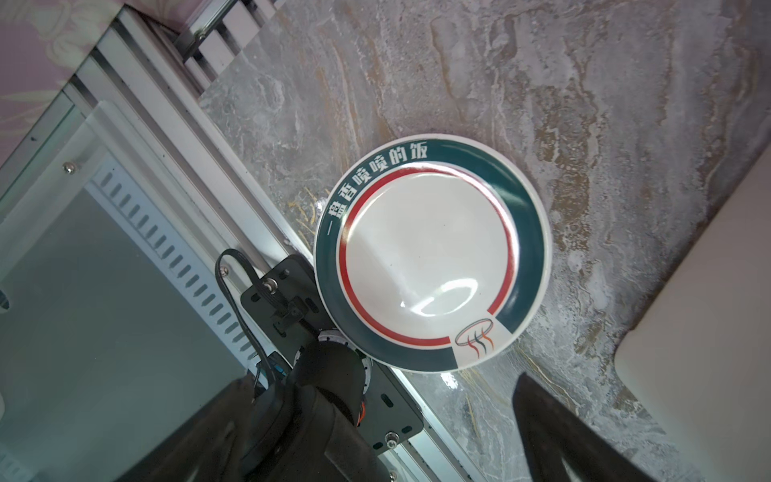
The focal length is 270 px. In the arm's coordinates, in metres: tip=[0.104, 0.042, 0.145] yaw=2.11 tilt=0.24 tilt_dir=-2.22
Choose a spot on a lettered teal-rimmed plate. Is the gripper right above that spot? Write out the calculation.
Lettered teal-rimmed plate: at (435, 235)
Going straight down, the gripper lands at: (394, 260)
Gap right in the image ≈ 0.033 m
Gap up in the image ≈ 0.021 m
Image right, in the arm's axes = (cos(yaw), sin(yaw)) = (cos(2.11), sin(2.11)) = (-0.513, 0.858)
Image up, in the arm's axes = (-sin(yaw), cos(yaw)) = (-0.858, -0.513)
Move = gap right * image right + gap up * image up = 0.033 * (-0.513, 0.858) + 0.021 * (-0.858, -0.513) = (-0.035, 0.018) m
Goal = tip + move = (0.104, 0.042) + (-0.035, 0.018) = (0.069, 0.060) m
Distance to move = sqrt((-0.035)^2 + 0.018^2) = 0.039 m
Lined up (within 0.02 m)? 0.039 >= 0.02, so no
